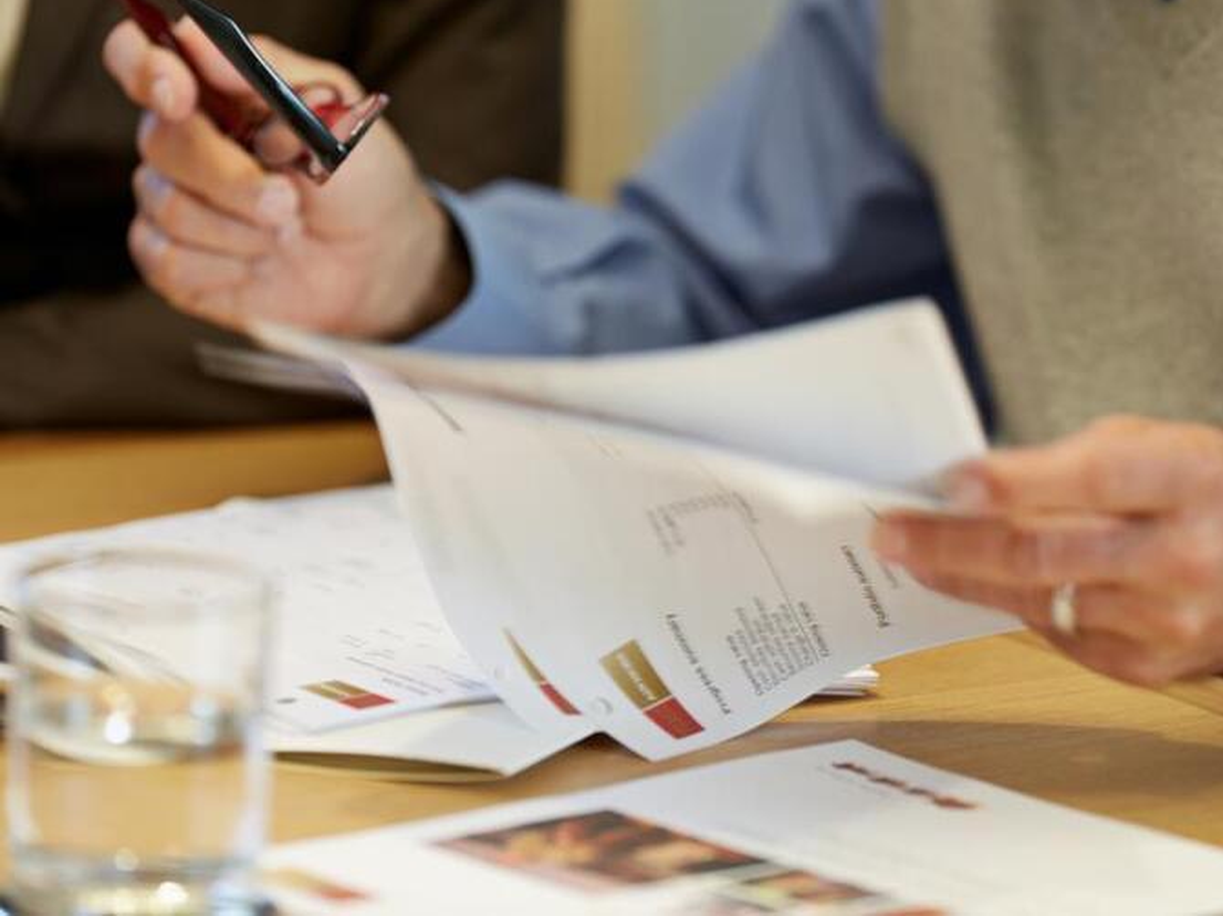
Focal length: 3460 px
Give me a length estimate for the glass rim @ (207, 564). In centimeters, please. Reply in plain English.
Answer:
Measured end to end, the glass rim @ (207, 564) is approximately 6.9 centimeters.
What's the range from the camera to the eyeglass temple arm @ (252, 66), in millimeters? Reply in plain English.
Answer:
The z-distance from the camera to the eyeglass temple arm @ (252, 66) is 1165 millimeters.
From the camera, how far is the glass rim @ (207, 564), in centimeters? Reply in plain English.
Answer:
Measured from the camera, the glass rim @ (207, 564) is 92.1 centimeters away.
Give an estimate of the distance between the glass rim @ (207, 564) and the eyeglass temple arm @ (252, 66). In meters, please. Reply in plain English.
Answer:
The estimated distance from the eyeglass temple arm @ (252, 66) to the glass rim @ (207, 564) is 0.291 meters.
